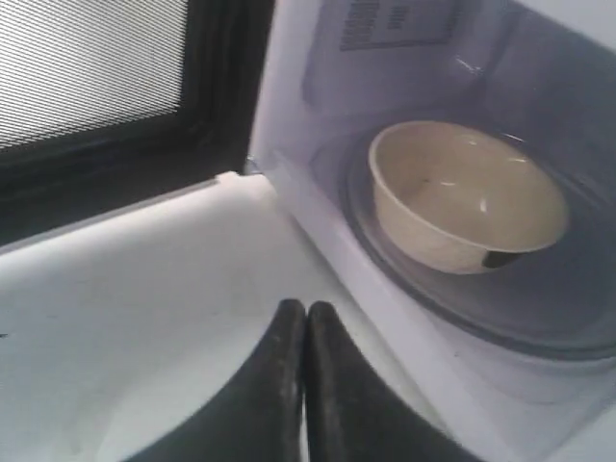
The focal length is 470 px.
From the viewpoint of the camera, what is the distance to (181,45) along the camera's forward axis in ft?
1.08

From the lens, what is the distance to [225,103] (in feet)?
1.15

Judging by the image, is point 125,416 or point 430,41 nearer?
point 125,416

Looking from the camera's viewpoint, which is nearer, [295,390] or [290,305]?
[295,390]

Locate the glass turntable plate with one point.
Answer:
(539, 308)

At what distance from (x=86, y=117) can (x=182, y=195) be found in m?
0.10

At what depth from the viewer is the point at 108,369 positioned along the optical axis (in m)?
0.28

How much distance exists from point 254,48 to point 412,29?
155 mm

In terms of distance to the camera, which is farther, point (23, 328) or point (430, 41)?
point (430, 41)

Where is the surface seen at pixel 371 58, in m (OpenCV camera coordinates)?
(0.053, -0.125, 0.391)

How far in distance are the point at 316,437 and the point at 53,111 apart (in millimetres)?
303

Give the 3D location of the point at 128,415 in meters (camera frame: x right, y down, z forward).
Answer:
(-0.097, 0.111, 0.260)

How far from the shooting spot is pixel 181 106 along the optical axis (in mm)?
360

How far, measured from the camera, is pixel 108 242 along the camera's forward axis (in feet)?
1.14

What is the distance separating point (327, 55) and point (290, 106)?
4.8 centimetres

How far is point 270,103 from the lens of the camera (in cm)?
34.5

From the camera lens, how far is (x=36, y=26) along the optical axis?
0.27m

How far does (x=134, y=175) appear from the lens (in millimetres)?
355
